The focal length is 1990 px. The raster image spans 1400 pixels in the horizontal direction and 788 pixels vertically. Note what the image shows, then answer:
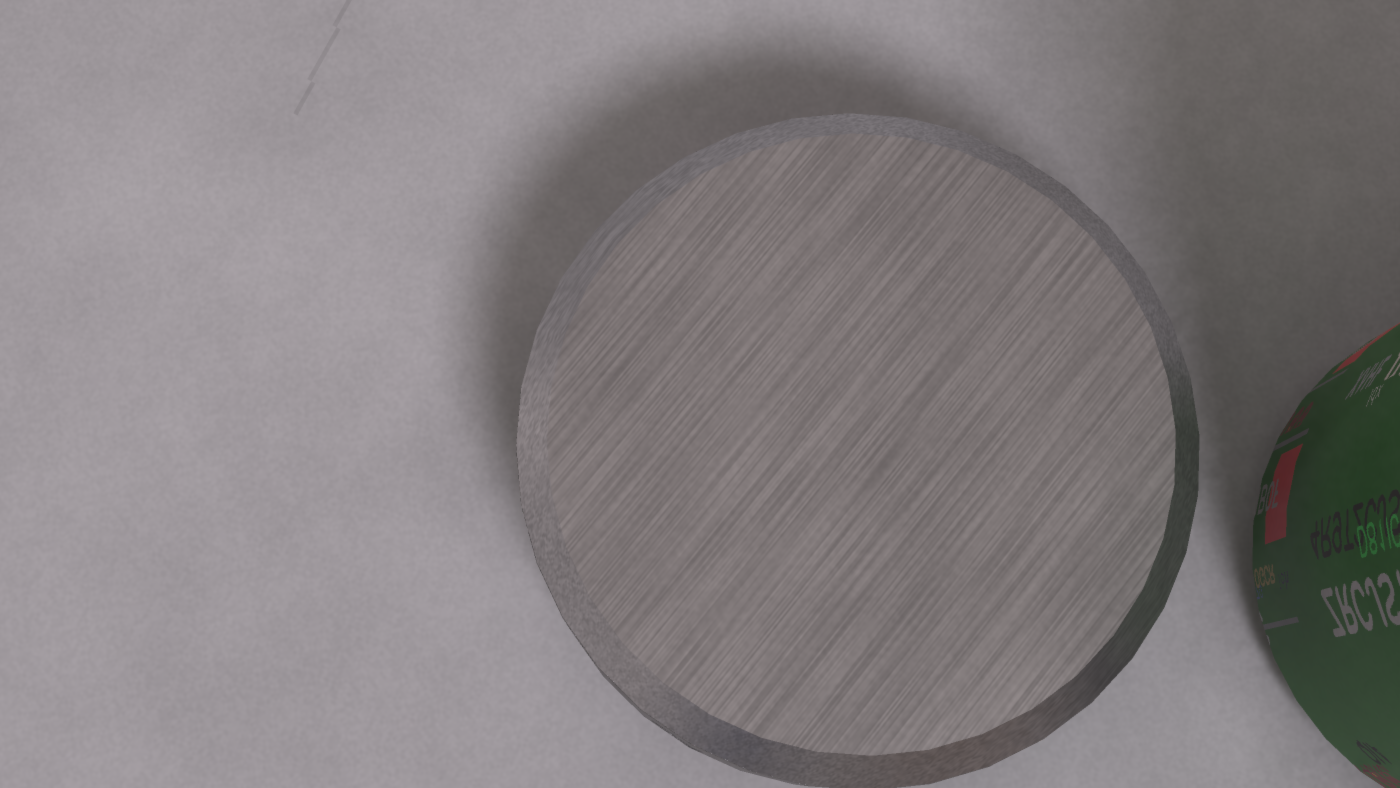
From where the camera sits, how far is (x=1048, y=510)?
24.2 cm

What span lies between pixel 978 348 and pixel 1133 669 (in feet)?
0.189

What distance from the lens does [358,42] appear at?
28.8 cm

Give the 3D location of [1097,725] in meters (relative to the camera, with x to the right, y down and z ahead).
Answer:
(0.054, 0.045, 0.272)

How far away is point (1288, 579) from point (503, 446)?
10.7cm

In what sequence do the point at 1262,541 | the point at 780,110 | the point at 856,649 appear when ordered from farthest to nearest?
1. the point at 780,110
2. the point at 1262,541
3. the point at 856,649

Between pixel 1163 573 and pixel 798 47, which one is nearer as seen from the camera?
pixel 1163 573

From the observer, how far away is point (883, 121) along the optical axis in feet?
0.831

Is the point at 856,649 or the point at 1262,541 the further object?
the point at 1262,541

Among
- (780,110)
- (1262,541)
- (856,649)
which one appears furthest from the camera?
(780,110)

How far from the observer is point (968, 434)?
0.243m

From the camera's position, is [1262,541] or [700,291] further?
[1262,541]

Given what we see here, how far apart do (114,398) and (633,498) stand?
0.083 metres

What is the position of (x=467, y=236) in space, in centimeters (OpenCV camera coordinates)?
(-3.3, -2.2, 28.3)

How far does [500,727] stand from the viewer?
270 millimetres

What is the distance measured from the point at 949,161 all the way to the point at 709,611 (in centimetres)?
6.4

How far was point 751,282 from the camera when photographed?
0.246 metres

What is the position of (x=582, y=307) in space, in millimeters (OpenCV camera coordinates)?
(-14, -11, 245)

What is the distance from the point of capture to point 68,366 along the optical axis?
0.278m

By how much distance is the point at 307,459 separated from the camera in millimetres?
276

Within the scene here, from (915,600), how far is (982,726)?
0.055 ft

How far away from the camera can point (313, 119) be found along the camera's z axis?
285 millimetres

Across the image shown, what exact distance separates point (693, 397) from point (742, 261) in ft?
0.060
